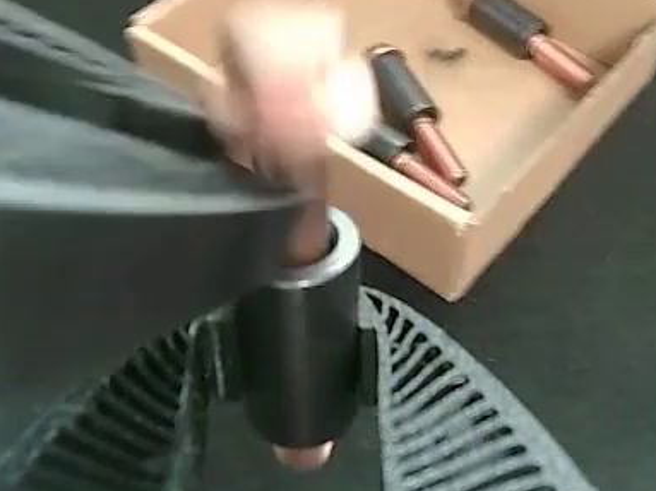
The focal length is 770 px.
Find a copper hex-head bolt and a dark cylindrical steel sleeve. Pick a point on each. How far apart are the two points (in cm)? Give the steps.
Copper hex-head bolt: pixel (406, 101), depth ≈ 30.4 cm
Dark cylindrical steel sleeve: pixel (297, 327), depth ≈ 11.2 cm
Offset in the image plane ≈ 6.2 cm
Depth offset = 30.4 - 11.2 = 19.2 cm
Distance = sqrt(offset in the image plane^2 + depth offset^2) = sqrt(6.2^2 + 19.2^2) = 20.2 cm
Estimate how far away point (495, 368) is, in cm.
24.2
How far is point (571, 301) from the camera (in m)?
0.26
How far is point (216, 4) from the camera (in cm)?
32.5
